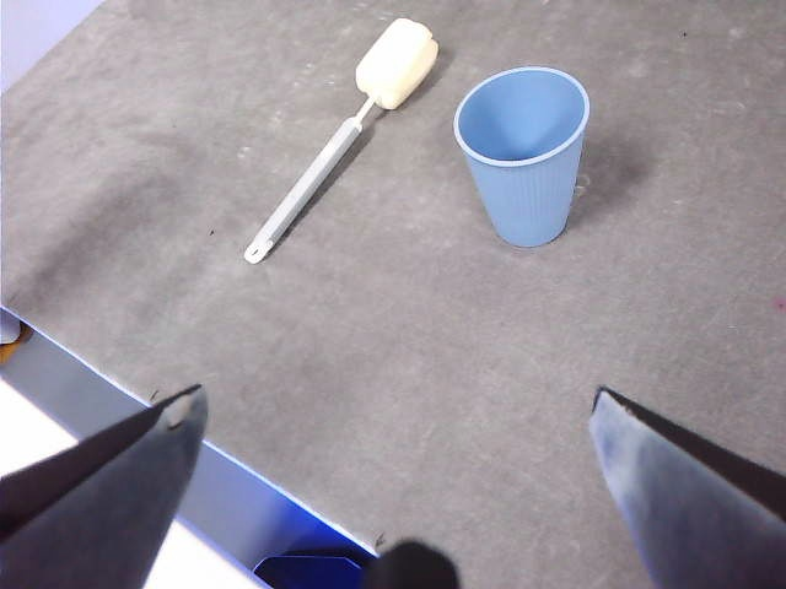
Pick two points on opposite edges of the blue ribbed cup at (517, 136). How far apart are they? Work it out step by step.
Physical size: about 11.4 cm
Edges: (498, 231), (531, 67)
Apparent size = sqrt((531 - 498)^2 + (231 - 67)^2) = 167 px
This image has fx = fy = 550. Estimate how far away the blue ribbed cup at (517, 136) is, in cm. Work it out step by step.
Depth = focal length * physical size / apparent size = 550 * 11.4 / 167 = 37.5 cm
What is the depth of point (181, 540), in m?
0.377
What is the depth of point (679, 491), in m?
0.099
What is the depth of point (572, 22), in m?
0.525
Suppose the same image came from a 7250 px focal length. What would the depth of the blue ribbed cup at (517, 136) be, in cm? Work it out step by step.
Depth = focal length * physical size / apparent size = 7250 * 11.4 / 167 = 494.9 cm
